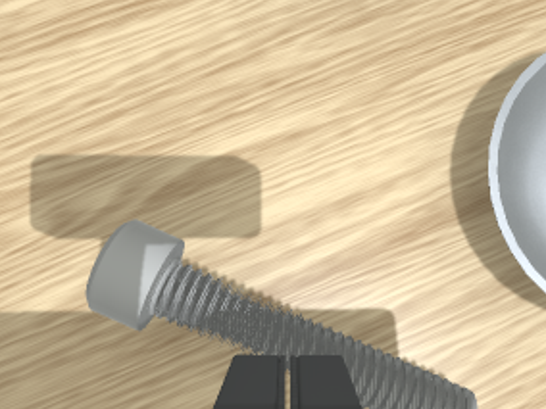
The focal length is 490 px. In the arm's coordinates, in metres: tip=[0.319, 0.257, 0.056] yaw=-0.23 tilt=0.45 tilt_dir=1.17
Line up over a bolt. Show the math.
Bolt: at (179, 294)
Spot straight below the gripper: (273, 355)
Gap right in the picture ~ -0.030 m
Gap up in the picture ~ 0.021 m
Picture right, in the arm's axes = (cos(yaw), sin(yaw)) = (cos(-0.23), sin(-0.23)) = (0.974, -0.228)
Picture up, in the arm's axes = (-sin(yaw), cos(yaw)) = (0.228, 0.974)
Move = gap right * picture right + gap up * picture up = -0.030 * (0.974, -0.228) + 0.021 * (0.228, 0.974) = (-0.024, 0.027) m
Goal = tip + move = (0.319, 0.257) + (-0.024, 0.027) = (0.295, 0.284) m
Distance to move = sqrt((-0.024)**2 + 0.027**2) = 0.036 m
Lined up already (within 0.02 m)? 0.036 >= 0.02, so no
